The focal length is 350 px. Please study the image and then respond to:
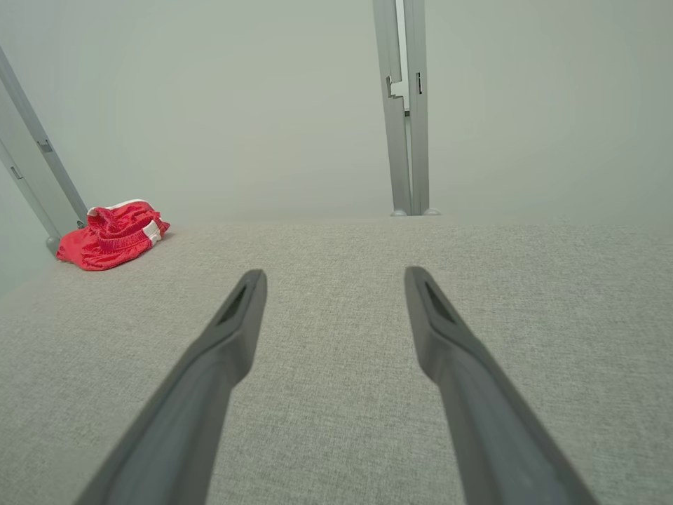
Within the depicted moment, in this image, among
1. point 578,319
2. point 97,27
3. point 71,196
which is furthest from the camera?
point 71,196

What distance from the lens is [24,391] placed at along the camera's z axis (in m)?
0.277

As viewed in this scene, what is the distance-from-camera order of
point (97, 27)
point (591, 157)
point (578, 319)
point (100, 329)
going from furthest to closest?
point (97, 27) → point (591, 157) → point (100, 329) → point (578, 319)

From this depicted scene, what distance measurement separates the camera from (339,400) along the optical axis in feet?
0.717

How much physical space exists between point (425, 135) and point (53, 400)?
0.648 metres

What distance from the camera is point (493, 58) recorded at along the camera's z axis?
558 mm

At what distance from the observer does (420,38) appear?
57.4cm

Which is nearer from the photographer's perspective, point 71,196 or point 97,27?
point 97,27

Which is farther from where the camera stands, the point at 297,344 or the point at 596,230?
the point at 596,230

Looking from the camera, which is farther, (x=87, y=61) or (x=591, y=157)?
(x=87, y=61)

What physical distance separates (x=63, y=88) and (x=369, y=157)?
31.76 inches

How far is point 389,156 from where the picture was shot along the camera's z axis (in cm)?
69.0

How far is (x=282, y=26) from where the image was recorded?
0.620 metres

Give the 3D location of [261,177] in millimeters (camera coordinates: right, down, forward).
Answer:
(-173, -176, 802)

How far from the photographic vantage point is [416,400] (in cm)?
21.0

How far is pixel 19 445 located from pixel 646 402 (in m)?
0.407

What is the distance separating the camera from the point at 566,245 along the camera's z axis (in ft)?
1.058

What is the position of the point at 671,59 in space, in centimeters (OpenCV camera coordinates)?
(48.6, -27.9, 49.2)

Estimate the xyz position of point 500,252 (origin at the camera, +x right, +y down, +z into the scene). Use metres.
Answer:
(0.153, 0.000, 0.326)

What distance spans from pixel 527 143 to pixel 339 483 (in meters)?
0.622

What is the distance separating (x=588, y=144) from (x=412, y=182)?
296 mm

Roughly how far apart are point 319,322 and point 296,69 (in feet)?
1.824

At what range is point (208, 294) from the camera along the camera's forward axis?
34.1cm
